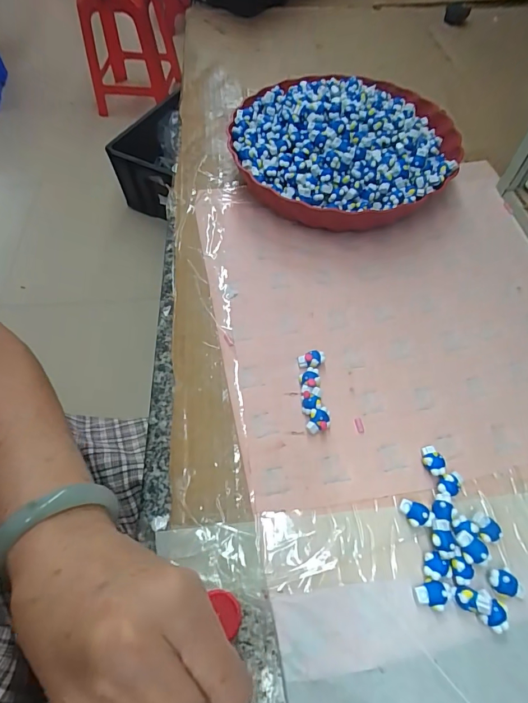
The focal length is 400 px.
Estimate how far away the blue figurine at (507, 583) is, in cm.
24.7
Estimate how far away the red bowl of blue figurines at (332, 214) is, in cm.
42.9
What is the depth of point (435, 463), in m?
0.281
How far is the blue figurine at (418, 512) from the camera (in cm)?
26.7
